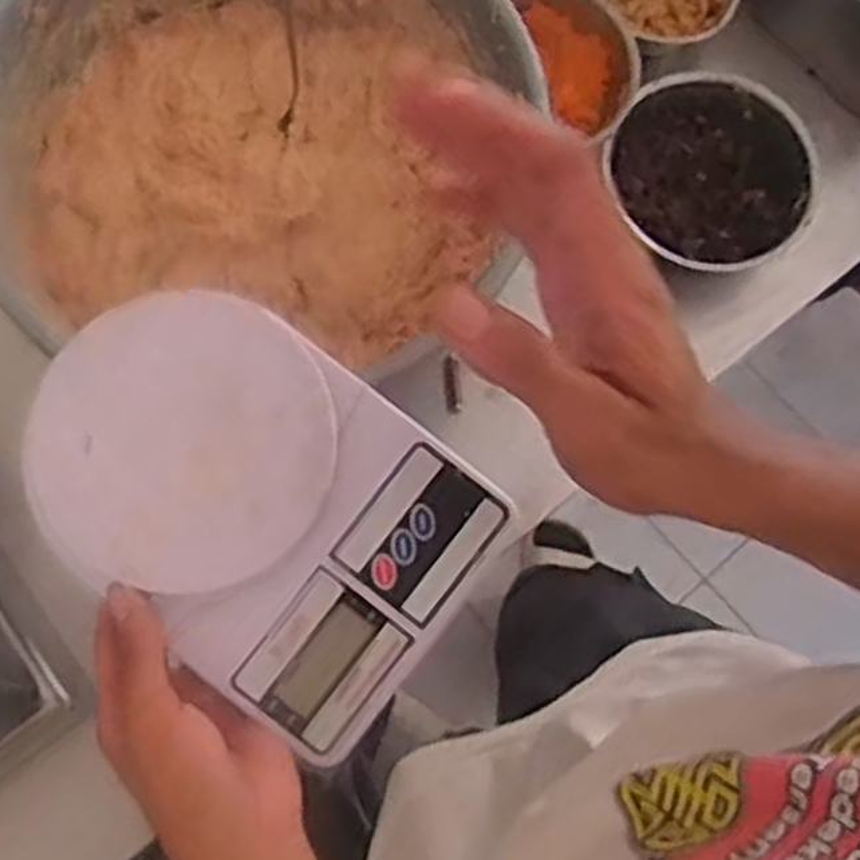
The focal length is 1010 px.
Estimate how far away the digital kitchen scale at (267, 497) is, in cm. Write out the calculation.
Edge pixels: (58, 353), (432, 646)
Physical size ≈ 21.6 cm
Size in pixels = sqrt((432 - 58)^2 + (646 - 353)^2) = 475 px
Distance from the camera = focal length * physical size / size in pixels = 1010 * 21.6 / 475 = 45.9 cm
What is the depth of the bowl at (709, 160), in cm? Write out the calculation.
Edge pixels: (603, 173), (817, 173)
Physical size ≈ 16.5 cm
Size in pixels = 817 - 603 = 214 px
Distance from the camera = focal length * physical size / size in pixels = 1010 * 16.5 / 214 = 77.9 cm
